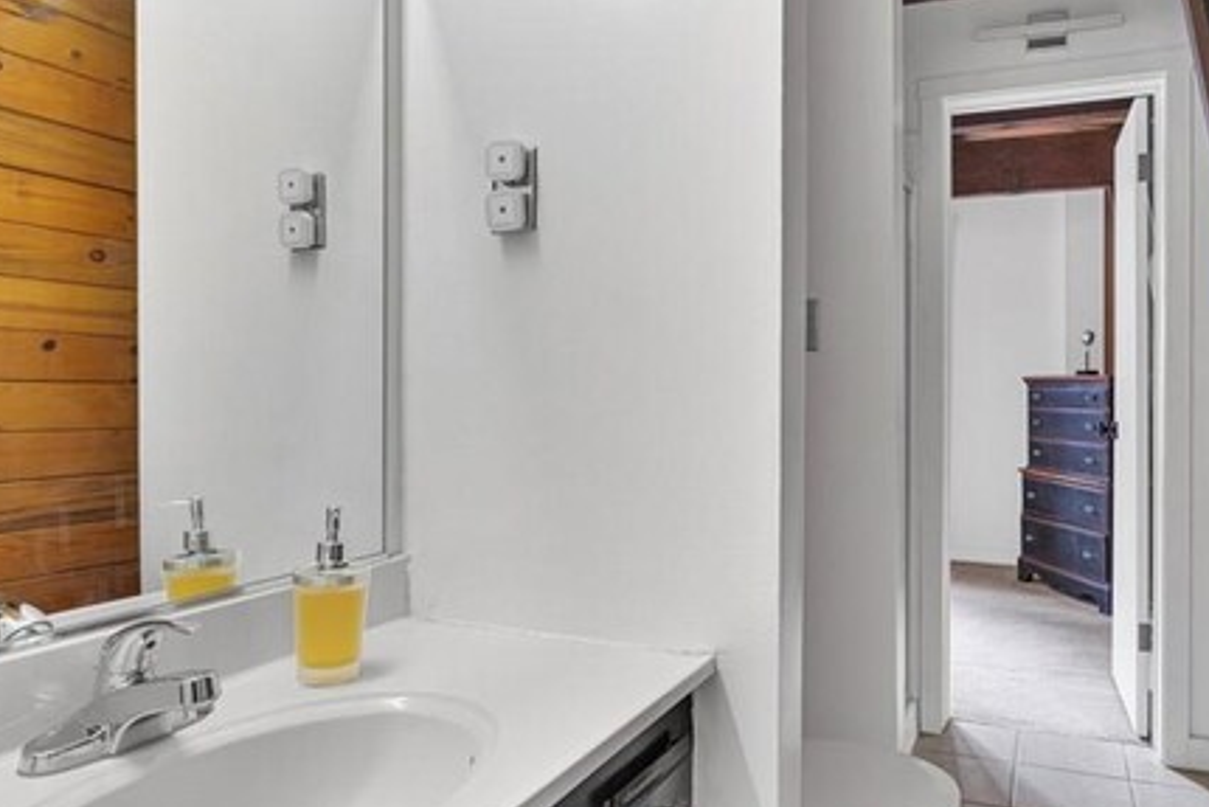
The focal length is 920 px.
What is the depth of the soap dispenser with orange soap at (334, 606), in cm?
110.4
